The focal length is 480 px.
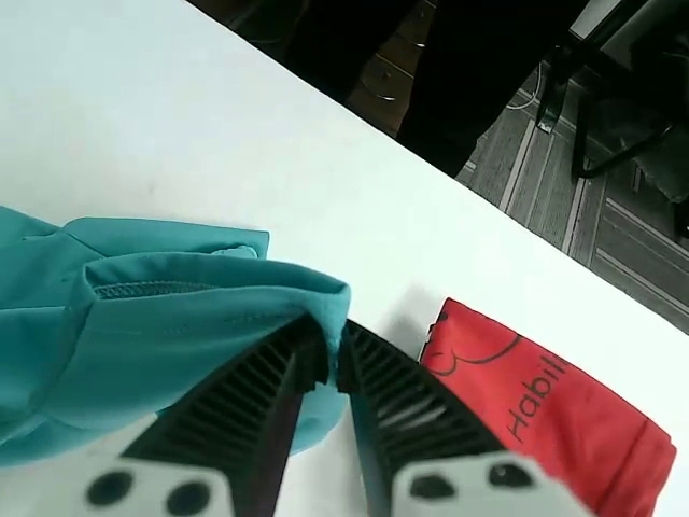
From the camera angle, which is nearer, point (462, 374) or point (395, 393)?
point (395, 393)

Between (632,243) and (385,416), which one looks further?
(632,243)

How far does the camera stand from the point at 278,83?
1.416ft

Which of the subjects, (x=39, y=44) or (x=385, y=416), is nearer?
(x=385, y=416)

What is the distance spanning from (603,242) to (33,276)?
60.69 inches

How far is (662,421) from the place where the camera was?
0.415 m

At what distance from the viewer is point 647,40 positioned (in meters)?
1.489

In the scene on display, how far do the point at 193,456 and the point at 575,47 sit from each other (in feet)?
6.206

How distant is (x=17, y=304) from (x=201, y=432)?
247 mm

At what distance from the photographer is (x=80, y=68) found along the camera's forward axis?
374 mm

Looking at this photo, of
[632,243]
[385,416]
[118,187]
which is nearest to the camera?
[385,416]

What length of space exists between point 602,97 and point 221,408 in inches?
78.07

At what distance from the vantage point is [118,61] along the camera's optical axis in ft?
1.273

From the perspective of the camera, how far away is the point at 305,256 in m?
0.369

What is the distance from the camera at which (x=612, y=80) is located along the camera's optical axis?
66.51 inches

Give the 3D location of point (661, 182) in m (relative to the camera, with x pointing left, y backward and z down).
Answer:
(-1.066, -1.696, -0.266)

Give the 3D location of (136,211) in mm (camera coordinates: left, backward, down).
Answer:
(154, -342, -33)

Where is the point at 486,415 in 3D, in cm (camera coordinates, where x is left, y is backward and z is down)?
(-8.1, -30.3, 9.7)

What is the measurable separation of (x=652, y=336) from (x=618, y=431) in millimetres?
184

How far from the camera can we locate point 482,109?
71.3 cm

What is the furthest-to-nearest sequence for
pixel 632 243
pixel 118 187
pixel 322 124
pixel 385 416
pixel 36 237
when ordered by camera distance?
pixel 632 243 → pixel 322 124 → pixel 118 187 → pixel 36 237 → pixel 385 416

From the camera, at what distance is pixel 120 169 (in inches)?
13.79

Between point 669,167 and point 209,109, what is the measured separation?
176.2cm
